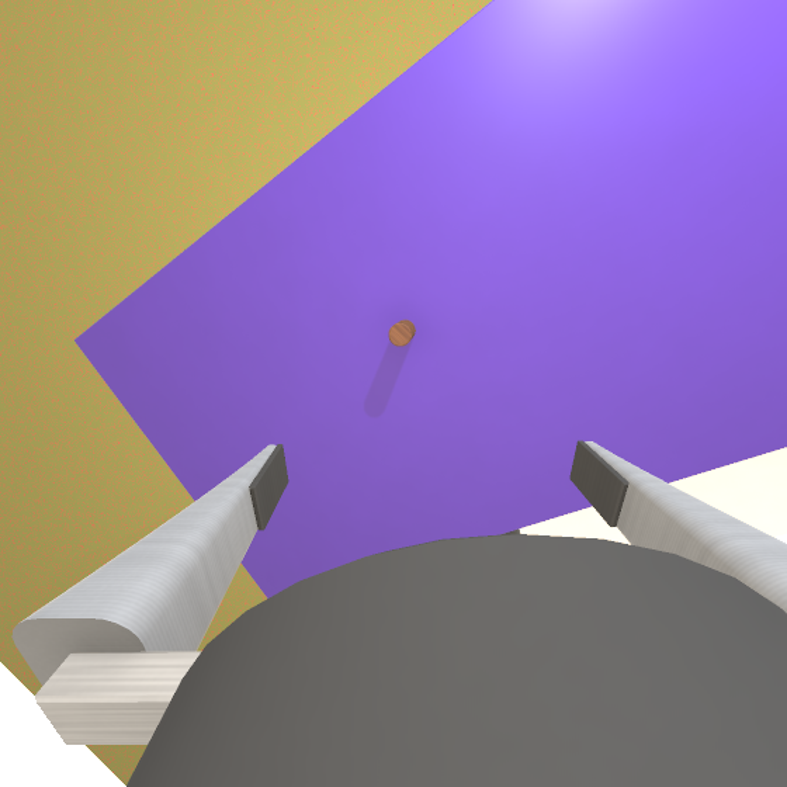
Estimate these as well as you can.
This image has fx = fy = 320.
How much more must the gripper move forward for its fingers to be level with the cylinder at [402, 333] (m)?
0.23 m.
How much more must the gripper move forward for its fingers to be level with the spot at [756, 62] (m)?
0.24 m.
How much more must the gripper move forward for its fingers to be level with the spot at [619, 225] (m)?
0.25 m.
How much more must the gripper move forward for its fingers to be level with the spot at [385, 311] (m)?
0.28 m.
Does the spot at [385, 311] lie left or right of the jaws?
Left.
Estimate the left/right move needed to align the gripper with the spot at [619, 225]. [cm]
Right 20 cm.
